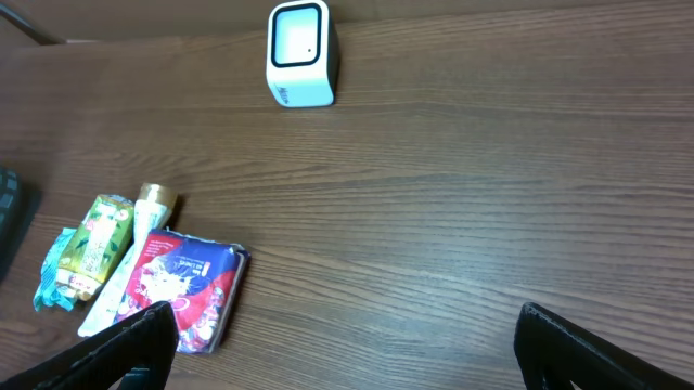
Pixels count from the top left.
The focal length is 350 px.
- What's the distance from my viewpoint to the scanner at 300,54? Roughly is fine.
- The camera is 47 cm from the scanner at 300,54.
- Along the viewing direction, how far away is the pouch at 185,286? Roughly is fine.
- It's about 40 cm away.
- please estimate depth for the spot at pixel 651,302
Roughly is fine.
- About 32 cm from the camera.
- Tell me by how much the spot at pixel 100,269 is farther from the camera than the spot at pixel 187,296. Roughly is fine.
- by 8 cm
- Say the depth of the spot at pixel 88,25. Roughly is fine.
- About 73 cm from the camera.
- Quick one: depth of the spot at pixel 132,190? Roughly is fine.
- Approximately 55 cm.
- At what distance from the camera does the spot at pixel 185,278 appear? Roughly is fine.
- It's about 40 cm away.
